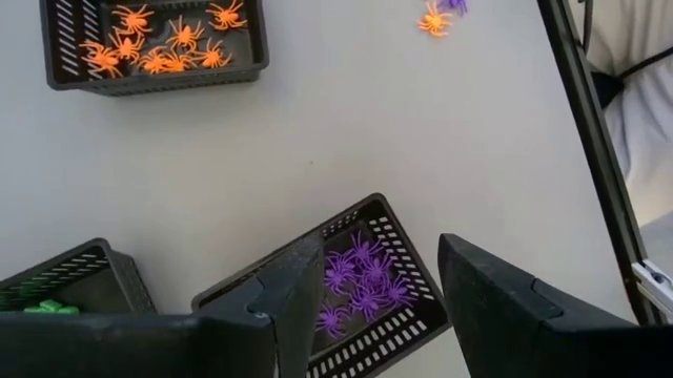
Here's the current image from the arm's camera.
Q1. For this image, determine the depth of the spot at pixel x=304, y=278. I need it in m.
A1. It's about 0.082 meters away.

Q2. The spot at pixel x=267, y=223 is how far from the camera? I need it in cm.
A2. About 29.1 centimeters from the camera.

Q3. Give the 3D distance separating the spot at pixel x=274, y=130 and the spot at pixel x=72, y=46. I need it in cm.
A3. Just about 16.1 centimeters.

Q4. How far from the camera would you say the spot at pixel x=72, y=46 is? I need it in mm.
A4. 252 millimeters.

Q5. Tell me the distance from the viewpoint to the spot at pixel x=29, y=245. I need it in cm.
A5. Maybe 27.1 centimeters.

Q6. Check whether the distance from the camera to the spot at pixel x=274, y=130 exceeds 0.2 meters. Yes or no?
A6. yes

